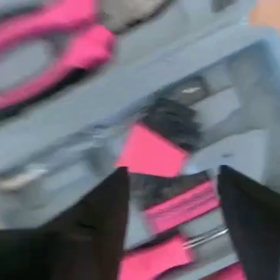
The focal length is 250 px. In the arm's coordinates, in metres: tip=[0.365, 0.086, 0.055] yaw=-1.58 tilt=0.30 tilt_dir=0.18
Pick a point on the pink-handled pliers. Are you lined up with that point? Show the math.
Pink-handled pliers: at (85, 50)
Going straight down, the gripper lands at: (175, 165)
Gap right in the image ≈ -0.053 m
Gap up in the image ≈ 0.068 m
Image right, in the arm's axes = (cos(yaw), sin(yaw)) = (cos(-1.58), sin(-1.58)) = (-0.009, -1.000)
Image up, in the arm's axes = (-sin(yaw), cos(yaw)) = (1.000, -0.009)
Move = gap right * image right + gap up * image up = -0.053 * (-0.009, -1.000) + 0.068 * (1.000, -0.009) = (0.068, 0.052) m
Target = tip + move = (0.365, 0.086) + (0.068, 0.052) = (0.433, 0.138) m
Length of the move = sqrt(0.068^2 + 0.052^2) = 0.086 m
Lined up (within 0.02 m)? 0.086 >= 0.02, so no
